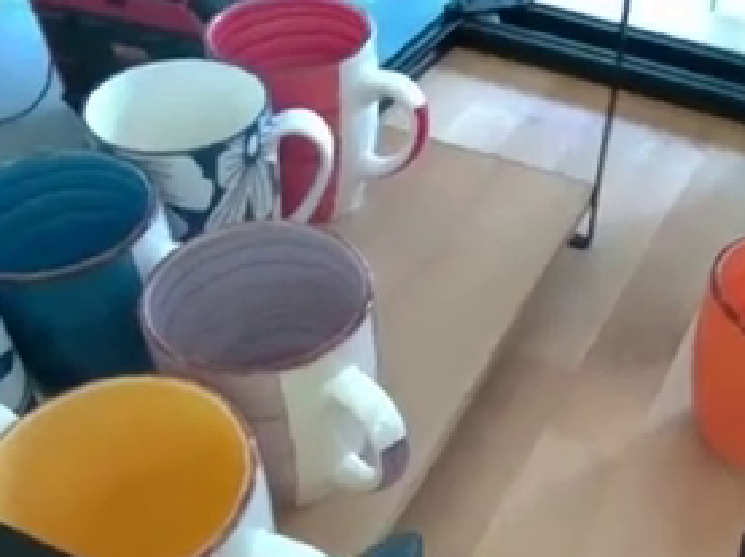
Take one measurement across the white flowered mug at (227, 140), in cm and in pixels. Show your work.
Actual size ≈ 9.7 cm
Endpoints: (123, 157), (327, 125)
Size in the image = √((327 - 123)² + (157 - 125)²) = 206 px
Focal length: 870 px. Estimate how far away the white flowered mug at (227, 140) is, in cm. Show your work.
Distance from the camera = focal length × actual size / size in the image = 870 × 9.7 / 206 = 41.0 cm
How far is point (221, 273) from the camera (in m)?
0.35
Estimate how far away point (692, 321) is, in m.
0.55
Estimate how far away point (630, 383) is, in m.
0.51
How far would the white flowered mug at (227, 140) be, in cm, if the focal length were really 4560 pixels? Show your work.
Distance from the camera = focal length × actual size / size in the image = 4560 × 9.7 / 206 = 214.7 cm
